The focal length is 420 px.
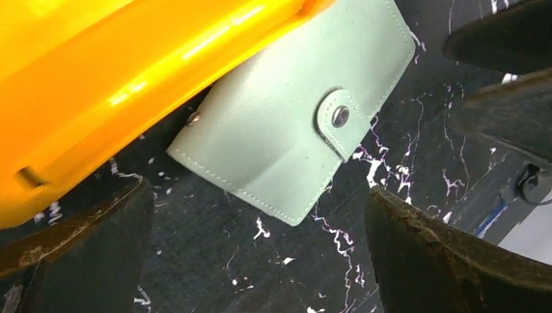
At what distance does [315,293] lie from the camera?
26.7 centimetres

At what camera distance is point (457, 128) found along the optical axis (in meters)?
0.17

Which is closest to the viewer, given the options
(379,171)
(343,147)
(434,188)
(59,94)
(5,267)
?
(5,267)

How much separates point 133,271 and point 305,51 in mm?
98

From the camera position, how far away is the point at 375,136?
9.39 inches

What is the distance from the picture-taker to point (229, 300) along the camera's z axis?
219mm

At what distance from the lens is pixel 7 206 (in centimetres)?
8.8

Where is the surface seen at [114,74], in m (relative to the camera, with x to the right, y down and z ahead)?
(-0.039, -0.020, 0.098)

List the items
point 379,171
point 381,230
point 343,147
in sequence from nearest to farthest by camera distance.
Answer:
1. point 381,230
2. point 343,147
3. point 379,171

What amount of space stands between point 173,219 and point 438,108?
0.595 feet

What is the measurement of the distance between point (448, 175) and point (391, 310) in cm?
21.5

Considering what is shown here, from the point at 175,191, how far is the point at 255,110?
49mm

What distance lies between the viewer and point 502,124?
0.16 metres

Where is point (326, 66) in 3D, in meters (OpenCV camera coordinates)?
(0.020, -0.036, 0.167)

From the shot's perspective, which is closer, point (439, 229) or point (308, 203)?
point (439, 229)

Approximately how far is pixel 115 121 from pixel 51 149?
0.58 inches

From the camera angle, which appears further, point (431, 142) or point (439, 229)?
point (431, 142)

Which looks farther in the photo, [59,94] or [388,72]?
[388,72]

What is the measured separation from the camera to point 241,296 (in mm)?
224

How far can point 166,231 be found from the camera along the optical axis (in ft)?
0.58

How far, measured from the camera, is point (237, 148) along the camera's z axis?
6.19 inches

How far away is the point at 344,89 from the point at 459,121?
4.7 centimetres

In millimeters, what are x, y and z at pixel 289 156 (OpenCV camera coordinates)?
(5, 0, 174)
